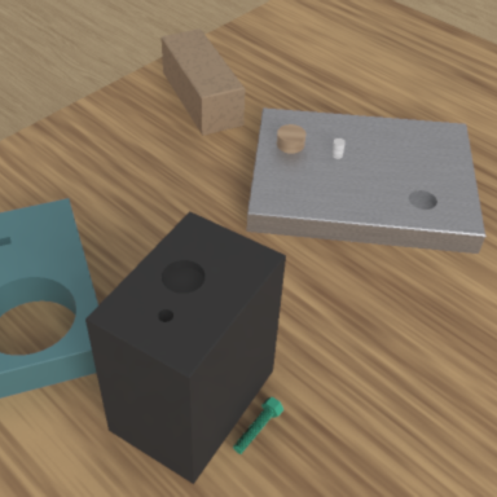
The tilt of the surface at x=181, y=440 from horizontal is 90 deg.
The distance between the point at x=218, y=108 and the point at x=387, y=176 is 11 cm.
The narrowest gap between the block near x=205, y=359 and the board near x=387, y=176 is 7 cm.
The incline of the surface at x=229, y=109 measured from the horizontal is 90 deg.
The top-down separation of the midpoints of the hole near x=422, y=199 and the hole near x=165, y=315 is 18 cm.
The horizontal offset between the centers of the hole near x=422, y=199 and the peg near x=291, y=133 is 8 cm.
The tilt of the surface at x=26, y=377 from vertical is 0 deg.
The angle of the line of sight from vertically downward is 43 deg.
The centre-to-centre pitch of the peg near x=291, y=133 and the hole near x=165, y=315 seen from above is 19 cm.
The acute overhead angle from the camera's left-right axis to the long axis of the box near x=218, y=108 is 66 deg.
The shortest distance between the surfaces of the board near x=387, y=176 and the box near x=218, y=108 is 1 cm.
